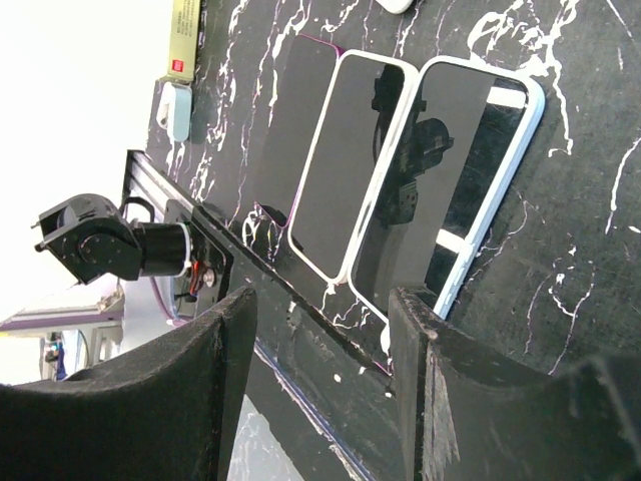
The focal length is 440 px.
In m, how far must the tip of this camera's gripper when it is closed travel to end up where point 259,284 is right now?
0.268

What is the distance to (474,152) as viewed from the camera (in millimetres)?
216

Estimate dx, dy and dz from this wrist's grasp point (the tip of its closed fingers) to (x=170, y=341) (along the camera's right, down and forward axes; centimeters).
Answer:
(-3.3, 0.3, -5.3)

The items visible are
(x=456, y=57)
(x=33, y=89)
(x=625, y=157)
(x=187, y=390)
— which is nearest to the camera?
(x=187, y=390)

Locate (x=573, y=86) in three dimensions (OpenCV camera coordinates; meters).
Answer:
(0.113, -0.069, 0.188)

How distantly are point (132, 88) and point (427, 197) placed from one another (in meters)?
0.641

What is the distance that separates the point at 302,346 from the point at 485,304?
174 millimetres

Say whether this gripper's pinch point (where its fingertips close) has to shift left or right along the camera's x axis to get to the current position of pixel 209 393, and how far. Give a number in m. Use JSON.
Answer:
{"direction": "left", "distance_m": 0.024}

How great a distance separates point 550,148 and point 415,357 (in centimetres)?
15.1

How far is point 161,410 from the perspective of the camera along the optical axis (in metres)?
0.070

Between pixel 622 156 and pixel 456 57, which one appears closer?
pixel 622 156

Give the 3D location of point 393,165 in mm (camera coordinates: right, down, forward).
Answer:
(44, -45, 260)

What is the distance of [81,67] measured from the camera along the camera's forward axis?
670 millimetres

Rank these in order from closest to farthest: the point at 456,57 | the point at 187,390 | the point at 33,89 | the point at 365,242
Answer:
the point at 187,390 < the point at 456,57 < the point at 365,242 < the point at 33,89

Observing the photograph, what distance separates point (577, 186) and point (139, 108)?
0.715 meters

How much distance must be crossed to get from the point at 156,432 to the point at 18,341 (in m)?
1.522

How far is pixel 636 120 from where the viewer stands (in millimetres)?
168

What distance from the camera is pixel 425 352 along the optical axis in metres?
0.087

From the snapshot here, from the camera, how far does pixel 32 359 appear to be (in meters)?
1.324

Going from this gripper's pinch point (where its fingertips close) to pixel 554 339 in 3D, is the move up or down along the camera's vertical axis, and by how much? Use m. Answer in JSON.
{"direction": "down", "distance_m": 0.026}

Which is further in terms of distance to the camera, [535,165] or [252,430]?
[252,430]

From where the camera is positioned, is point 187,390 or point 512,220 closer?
point 187,390

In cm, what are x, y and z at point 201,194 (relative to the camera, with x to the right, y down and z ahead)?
(-13.9, -5.3, 52.0)

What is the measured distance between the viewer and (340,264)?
0.297 m

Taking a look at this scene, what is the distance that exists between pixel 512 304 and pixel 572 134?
0.083m

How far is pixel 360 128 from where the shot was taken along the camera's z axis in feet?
0.934

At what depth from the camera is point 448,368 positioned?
2.99 inches
